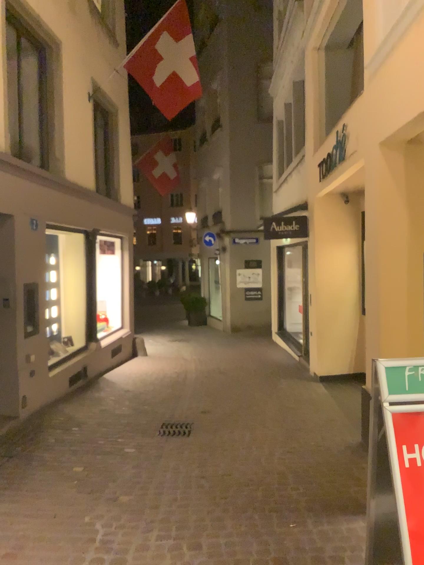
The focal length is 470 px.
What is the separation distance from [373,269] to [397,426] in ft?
7.90

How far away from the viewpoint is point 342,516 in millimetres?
3104

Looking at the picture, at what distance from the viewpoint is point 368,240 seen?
4.25 meters

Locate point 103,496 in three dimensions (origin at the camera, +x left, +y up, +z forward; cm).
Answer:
(79, -162, 349)

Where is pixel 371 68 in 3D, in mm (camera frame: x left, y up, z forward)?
(-1388, 1805, 4117)

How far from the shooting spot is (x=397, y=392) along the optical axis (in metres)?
2.04

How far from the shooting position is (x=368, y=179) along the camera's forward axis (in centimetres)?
419

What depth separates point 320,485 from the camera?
11.7ft

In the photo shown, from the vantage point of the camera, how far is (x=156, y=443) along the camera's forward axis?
15.1ft

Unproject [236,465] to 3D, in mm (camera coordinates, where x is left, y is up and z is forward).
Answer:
(-214, -1607, 4023)

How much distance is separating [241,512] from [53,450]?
2.06 meters

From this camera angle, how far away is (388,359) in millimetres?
2127

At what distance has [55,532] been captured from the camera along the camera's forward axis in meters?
3.01

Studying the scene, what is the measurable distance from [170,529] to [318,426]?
7.72 feet

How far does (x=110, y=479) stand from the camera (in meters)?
3.80
